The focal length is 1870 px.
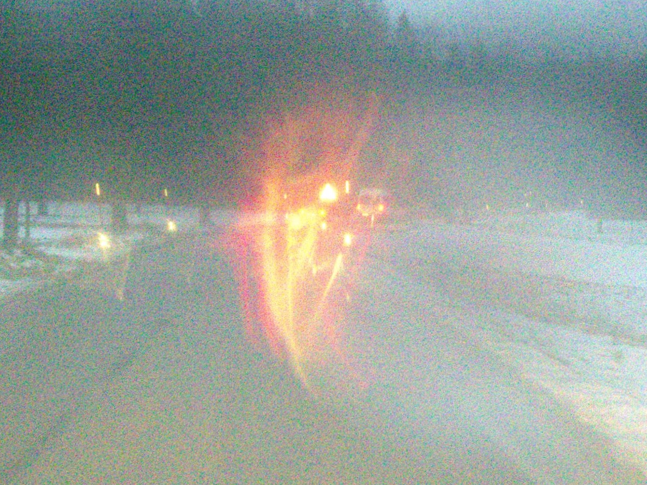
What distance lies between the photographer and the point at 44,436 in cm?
1255

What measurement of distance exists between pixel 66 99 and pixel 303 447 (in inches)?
1251

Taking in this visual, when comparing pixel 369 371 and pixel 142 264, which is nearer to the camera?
pixel 369 371

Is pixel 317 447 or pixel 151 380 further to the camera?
pixel 151 380

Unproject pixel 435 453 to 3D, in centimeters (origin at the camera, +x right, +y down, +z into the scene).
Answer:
(70, 131, 1169)

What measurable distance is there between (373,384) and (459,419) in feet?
8.88

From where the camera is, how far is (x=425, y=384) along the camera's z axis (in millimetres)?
16338

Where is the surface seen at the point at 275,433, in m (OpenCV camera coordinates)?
(-0.32, 1.26, 12.38)

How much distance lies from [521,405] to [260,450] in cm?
338

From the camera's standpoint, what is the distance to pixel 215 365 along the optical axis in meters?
17.8

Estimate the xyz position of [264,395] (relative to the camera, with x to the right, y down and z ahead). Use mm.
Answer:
(-479, 1239, 15262)

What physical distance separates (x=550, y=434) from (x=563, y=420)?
701mm

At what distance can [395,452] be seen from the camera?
467 inches

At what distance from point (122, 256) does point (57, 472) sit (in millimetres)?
41770

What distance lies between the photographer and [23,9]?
51.7m

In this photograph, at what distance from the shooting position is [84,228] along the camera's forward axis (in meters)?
52.4

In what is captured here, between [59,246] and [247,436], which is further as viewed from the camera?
[59,246]

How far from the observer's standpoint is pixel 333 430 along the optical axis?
42.1ft

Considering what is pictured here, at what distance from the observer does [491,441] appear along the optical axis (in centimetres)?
1243

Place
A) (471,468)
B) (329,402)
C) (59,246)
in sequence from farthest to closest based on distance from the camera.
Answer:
(59,246) → (329,402) → (471,468)

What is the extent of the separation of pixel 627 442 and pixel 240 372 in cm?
581

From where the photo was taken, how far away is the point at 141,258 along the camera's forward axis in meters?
52.4

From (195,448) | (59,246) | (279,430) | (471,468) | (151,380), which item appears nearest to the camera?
(471,468)
